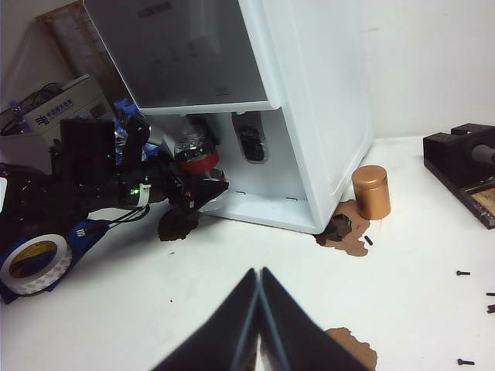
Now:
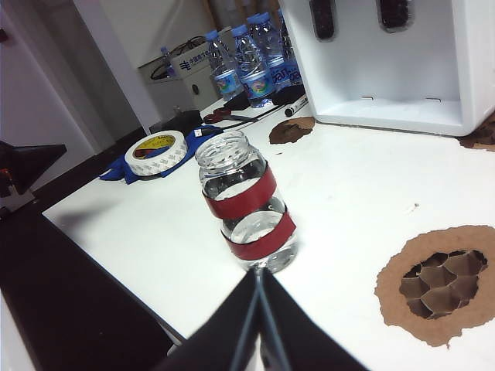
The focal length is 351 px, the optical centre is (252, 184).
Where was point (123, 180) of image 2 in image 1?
[0, 299]
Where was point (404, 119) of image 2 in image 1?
[273, 218]
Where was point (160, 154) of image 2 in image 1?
[43, 267]
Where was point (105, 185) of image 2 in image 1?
out of view
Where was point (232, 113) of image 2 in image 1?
hidden
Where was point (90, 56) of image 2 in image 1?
out of view
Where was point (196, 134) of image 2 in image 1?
[79, 234]
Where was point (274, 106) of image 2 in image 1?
hidden
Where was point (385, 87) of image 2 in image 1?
[254, 187]
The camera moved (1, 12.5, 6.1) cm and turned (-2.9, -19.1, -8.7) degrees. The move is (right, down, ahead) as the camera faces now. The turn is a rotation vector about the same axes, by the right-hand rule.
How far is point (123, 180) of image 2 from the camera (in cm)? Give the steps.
In image 1: (0, 299)
Lens distortion: small
Without the rotation = (0, 299) rotated by (2.9, 19.1, 8.7) degrees = (139, 239)
Disparity in y = 239 − 180 = 59 px
Pixels from centre = 239 − 184 = 55 px
Depth = (focal length × move down − pixels from centre × move ahead) ÷ disparity = (351 × 12.5 − 55 × 6.1) ÷ 59 = (4387.5 − 335.5) ÷ 59 = 4052 ÷ 59 = 68.7 cm
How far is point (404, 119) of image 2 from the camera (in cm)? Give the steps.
In image 1: (273, 218)
Lens distortion: small
Without the rotation = (273, 218) rotated by (2.9, 19.1, 8.7) degrees = (392, 214)
Disparity in y = 214 − 119 = 95 px
Pixels from centre = 214 − 184 = 30 px
Depth = (focal length × move down − pixels from centre × move ahead) ÷ disparity = (351 × 12.5 − 30 × 6.1) ÷ 95 = (4387.5 − 183) ÷ 95 = 4204.5 ÷ 95 = 44.3 cm
